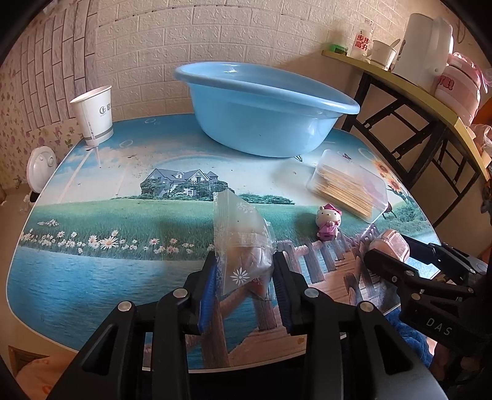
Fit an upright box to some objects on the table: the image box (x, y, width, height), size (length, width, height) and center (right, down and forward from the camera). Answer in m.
pink hello kitty figurine: [315, 204, 27, 37]; [0.034, 0.021, 0.020]; [0.071, 0.019, 0.158] m

